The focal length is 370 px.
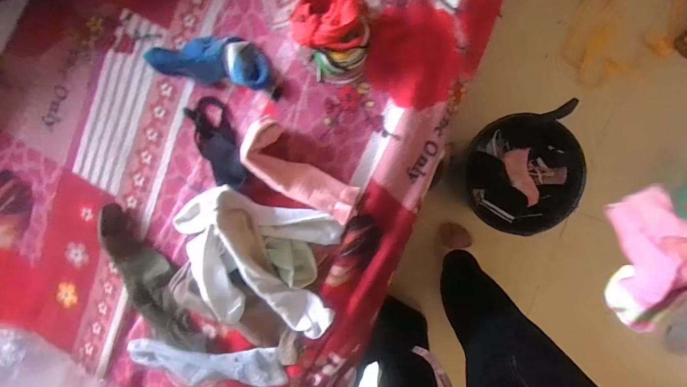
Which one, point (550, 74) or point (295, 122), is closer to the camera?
point (295, 122)

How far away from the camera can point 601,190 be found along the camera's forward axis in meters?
1.048

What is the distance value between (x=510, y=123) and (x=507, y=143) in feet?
0.143

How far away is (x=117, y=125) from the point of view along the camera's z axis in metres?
0.607

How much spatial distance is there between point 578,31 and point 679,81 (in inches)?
13.77

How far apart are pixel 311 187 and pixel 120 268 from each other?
13.32 inches

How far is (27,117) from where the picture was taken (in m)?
0.621

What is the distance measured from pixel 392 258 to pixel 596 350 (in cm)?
78.7

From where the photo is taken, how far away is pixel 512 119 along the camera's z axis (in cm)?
80.1

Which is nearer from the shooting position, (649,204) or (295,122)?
(649,204)

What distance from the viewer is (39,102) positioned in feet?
2.009

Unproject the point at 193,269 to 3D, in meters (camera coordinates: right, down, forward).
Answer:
(-0.220, 0.112, 0.550)

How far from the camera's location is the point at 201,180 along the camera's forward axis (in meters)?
0.588

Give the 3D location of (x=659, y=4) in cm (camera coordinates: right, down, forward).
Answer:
(84.5, -50.4, 100.1)

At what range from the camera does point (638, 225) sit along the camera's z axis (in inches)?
16.17

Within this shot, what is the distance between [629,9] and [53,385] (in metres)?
1.595

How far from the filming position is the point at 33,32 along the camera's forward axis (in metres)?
0.589

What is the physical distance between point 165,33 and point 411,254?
92.5cm

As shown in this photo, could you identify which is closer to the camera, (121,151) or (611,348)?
(121,151)

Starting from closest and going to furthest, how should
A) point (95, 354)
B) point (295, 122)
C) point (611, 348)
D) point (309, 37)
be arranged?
point (309, 37) < point (295, 122) < point (95, 354) < point (611, 348)

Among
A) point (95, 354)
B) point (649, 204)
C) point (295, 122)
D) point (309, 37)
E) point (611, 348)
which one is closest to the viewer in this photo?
point (649, 204)

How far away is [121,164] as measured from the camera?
1.999 ft

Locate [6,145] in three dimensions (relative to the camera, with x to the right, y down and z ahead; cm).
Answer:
(-55.9, -8.0, 62.2)
